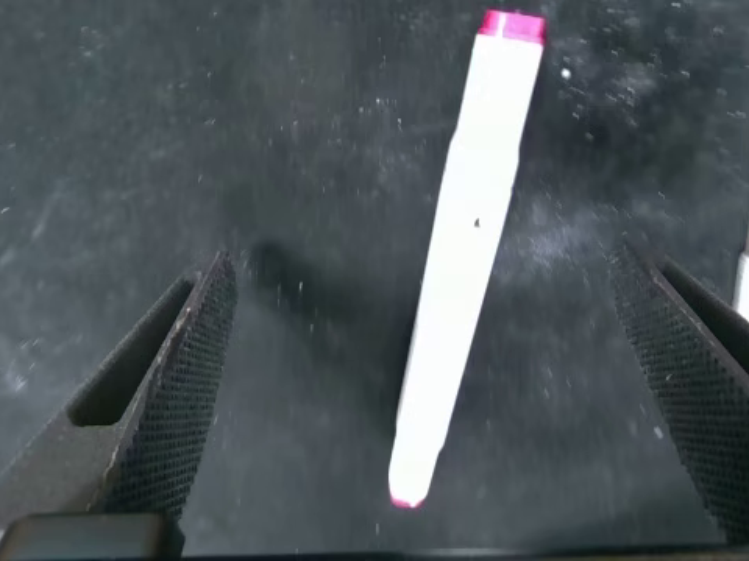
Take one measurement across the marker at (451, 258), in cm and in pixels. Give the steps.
Real size: about 1.6 cm
Opposite edges: (430, 253), (491, 267)
Apparent size = sqrt((491 - 430)^2 + (267 - 253)^2) = 63 px
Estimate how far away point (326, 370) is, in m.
0.161
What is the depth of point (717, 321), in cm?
9.2
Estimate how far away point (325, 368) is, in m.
0.161
